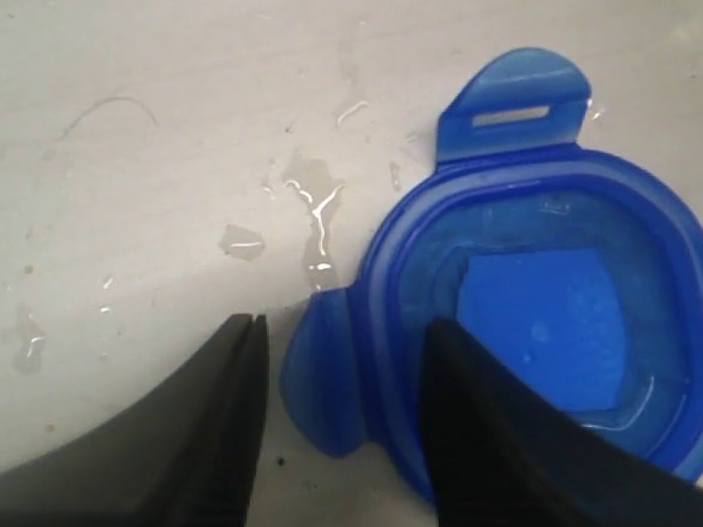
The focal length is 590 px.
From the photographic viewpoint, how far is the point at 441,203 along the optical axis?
0.136 meters

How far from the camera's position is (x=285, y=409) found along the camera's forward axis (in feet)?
0.441

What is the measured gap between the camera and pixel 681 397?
0.445ft

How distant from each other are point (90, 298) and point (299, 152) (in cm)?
5.8

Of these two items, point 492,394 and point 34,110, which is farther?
point 34,110

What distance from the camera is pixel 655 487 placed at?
0.214 feet

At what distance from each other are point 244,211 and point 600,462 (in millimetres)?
93

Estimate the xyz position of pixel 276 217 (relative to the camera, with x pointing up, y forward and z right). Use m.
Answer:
(0.011, 0.138, -0.017)

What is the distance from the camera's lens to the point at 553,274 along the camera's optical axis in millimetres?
138

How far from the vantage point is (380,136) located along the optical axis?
0.460ft

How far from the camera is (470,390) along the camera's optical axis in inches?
3.62

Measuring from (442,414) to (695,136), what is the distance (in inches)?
3.73

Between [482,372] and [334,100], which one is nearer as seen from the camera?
[482,372]

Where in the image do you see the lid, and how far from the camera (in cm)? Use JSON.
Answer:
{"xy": [535, 315], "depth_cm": 13.7}

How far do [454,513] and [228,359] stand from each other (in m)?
0.045

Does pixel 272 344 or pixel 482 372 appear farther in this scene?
pixel 272 344

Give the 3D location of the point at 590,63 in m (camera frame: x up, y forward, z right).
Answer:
(0.049, 0.144, 0.059)

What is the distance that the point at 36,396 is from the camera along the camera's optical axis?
133 millimetres
